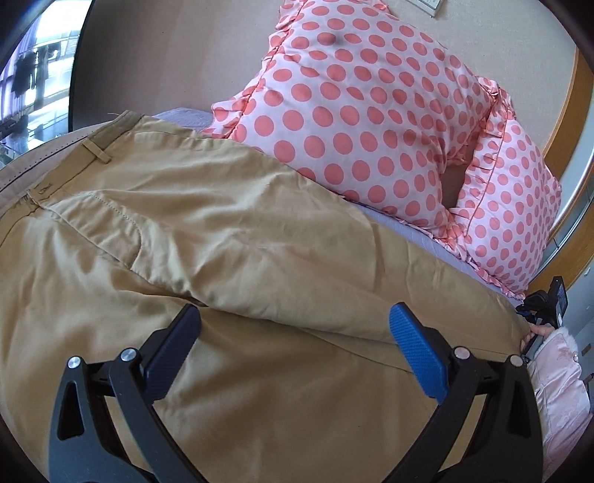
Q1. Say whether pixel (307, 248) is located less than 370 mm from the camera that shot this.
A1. Yes

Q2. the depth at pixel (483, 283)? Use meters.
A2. About 0.349 m

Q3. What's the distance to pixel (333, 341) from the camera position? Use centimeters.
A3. About 14.6 cm

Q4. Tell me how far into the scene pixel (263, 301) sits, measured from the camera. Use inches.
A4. About 5.0 in

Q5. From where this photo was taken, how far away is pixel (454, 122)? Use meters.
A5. About 0.306 m

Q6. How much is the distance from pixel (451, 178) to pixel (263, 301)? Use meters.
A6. About 0.530 m

